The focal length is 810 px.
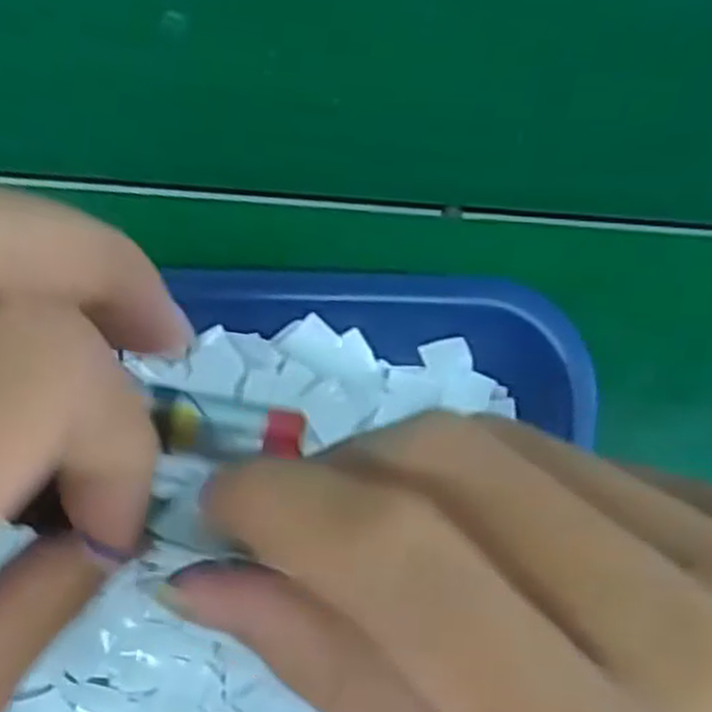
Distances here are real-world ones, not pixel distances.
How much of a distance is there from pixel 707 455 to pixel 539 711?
0.854 feet

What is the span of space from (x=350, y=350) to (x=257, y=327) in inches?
1.19

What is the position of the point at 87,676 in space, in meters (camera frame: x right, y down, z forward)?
(-0.086, 0.103, 0.245)

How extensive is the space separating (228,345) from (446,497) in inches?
5.70

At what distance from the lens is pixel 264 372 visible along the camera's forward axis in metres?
0.262

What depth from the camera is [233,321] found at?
0.255 meters

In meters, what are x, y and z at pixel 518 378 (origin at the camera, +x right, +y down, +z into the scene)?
(0.052, 0.008, 0.280)

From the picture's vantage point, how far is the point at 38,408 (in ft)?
0.311

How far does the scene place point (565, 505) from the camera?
0.413 feet

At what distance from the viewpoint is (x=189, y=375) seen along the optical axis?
0.253m

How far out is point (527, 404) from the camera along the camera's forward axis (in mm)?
280

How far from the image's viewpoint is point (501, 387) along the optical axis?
286mm

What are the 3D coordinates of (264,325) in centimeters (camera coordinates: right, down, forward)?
(-3.0, -0.9, 25.9)

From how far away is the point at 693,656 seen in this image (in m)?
0.112

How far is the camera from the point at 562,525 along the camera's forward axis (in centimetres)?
12.3
